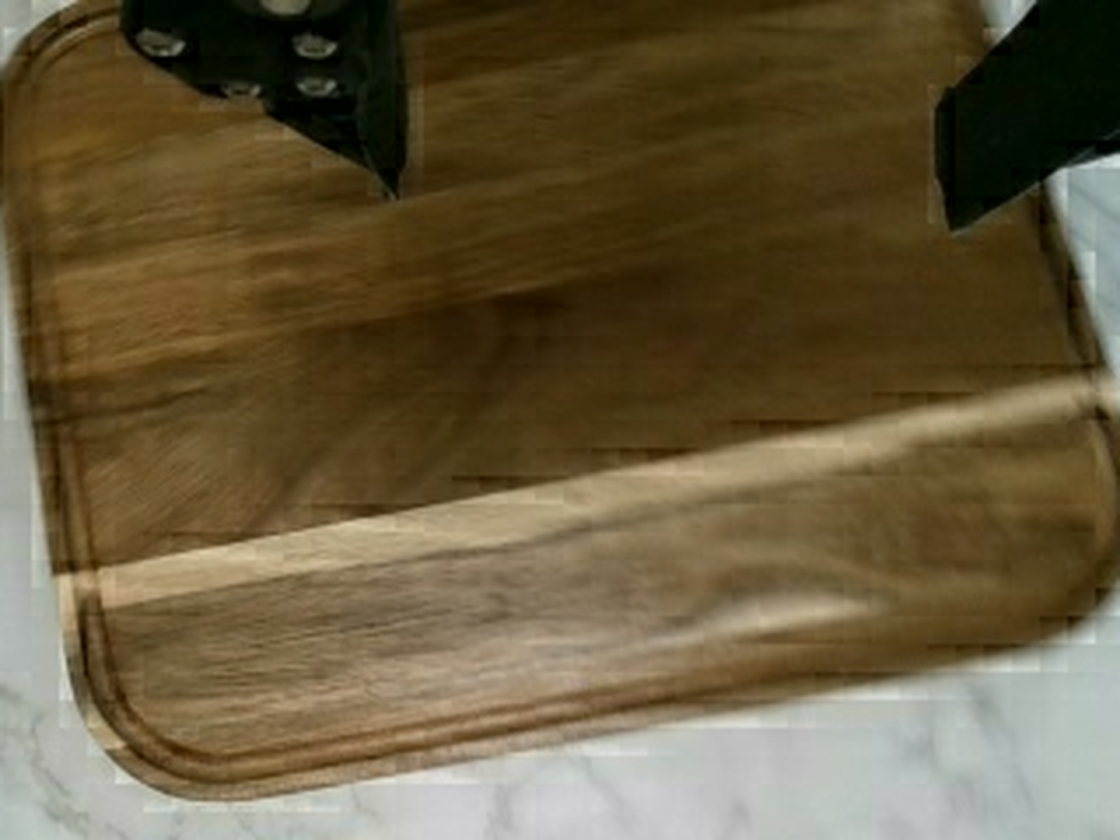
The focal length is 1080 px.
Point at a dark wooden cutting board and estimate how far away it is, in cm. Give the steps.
Position in the image: (572, 421)
Endpoints: (29, 400), (1118, 400)
Size in pixels = 1118 - 29 = 1089 px
Physical size ≈ 39.7 cm
Depth = focal length · physical size / size in pixels = 1080 · 39.7 / 1089 = 39.4 cm
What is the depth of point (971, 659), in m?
0.382
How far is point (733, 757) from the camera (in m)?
0.385
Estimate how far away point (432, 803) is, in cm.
38.6
